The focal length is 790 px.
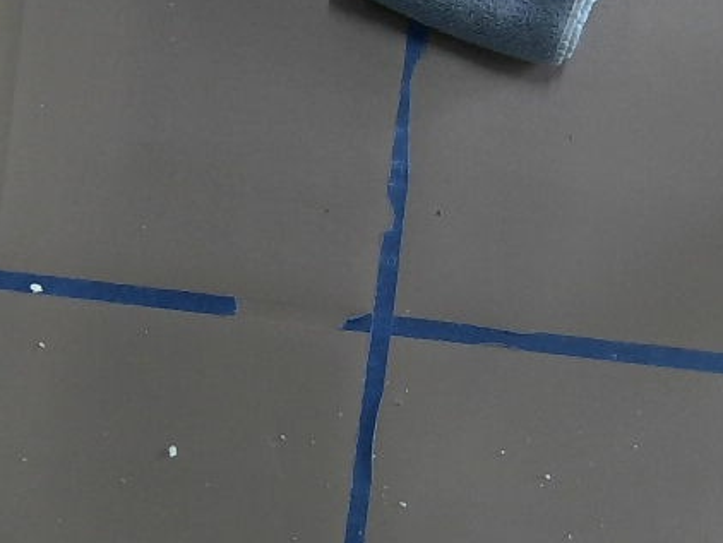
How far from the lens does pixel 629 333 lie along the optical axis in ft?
1.249

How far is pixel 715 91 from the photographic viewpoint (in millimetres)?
389

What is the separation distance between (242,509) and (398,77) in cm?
22.5

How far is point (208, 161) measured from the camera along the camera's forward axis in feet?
1.300

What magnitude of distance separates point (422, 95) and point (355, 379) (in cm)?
14.4

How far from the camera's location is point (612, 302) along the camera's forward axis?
1.254ft

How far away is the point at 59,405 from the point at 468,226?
0.220 m

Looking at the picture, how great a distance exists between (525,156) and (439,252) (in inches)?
2.47

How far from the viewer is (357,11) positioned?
0.399 metres

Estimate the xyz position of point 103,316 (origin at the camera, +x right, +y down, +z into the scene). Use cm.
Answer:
(-12.8, 2.2, 39.2)

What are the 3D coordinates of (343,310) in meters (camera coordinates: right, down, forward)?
(-0.009, 0.019, 0.387)

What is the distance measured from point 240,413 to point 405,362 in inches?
3.32

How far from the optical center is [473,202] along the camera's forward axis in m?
0.389

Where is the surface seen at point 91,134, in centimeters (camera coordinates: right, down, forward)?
(-13.5, -6.8, 40.0)

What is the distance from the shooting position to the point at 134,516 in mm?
383

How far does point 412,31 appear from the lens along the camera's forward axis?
1.304 ft

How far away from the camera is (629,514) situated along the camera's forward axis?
37.4 centimetres

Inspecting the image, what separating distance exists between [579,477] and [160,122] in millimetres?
269
